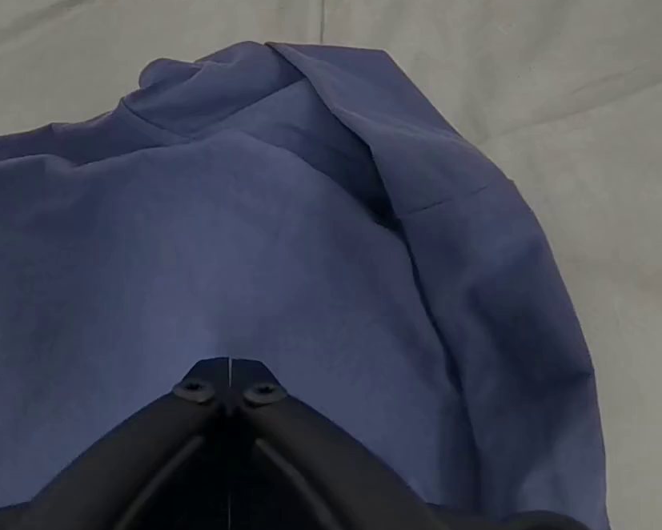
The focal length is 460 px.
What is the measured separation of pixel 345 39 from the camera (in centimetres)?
22.7

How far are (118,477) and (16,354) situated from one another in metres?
0.134

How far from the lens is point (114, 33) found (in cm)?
24.7

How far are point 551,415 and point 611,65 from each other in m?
0.189

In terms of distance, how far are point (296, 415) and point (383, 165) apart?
0.287 ft

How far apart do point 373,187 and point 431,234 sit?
2.8 cm

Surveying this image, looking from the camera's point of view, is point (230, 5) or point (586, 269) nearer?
point (586, 269)

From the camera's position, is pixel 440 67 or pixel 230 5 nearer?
pixel 440 67

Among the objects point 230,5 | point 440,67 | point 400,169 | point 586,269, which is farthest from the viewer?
point 230,5

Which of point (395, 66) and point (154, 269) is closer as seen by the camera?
point (154, 269)

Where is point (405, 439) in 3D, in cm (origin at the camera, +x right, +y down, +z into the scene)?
(2.6, 5.7, 14.3)

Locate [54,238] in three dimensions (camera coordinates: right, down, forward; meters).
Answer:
(-0.115, -0.007, 0.167)

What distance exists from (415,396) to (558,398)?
4.6 cm

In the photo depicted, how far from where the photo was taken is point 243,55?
0.178m

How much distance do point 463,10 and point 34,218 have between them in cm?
25.5

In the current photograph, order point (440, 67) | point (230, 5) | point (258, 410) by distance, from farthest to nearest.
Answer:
point (230, 5) → point (440, 67) → point (258, 410)

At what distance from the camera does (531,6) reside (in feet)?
0.753

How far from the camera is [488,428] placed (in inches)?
5.54

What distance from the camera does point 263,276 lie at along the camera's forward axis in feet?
0.488

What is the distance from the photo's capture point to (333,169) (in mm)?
161

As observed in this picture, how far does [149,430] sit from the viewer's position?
0.261 ft

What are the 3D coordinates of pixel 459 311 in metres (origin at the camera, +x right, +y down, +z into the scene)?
(0.042, 0.016, 0.147)

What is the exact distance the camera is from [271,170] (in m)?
0.153
